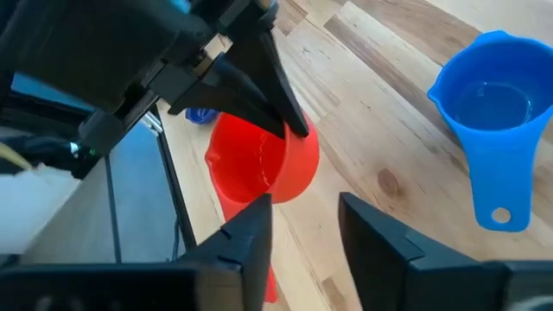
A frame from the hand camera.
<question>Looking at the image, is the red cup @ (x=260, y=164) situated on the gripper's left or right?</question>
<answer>left</answer>
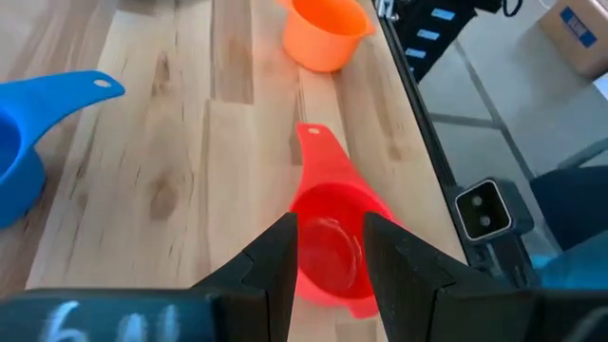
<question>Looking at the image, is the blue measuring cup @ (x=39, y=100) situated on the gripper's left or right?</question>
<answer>left</answer>
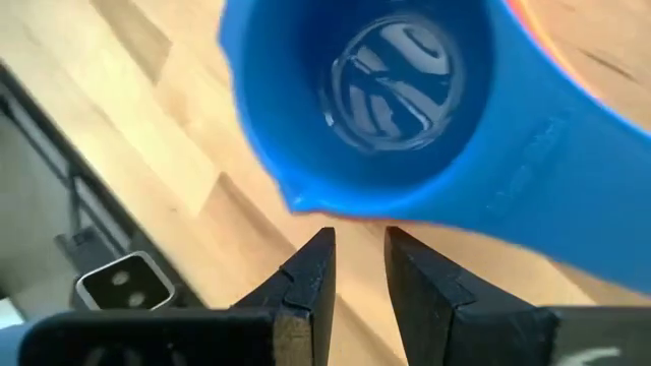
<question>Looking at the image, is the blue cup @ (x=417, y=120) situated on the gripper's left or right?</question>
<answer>right</answer>
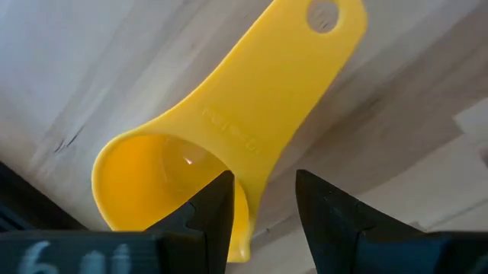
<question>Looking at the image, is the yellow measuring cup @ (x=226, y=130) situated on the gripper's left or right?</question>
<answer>left</answer>
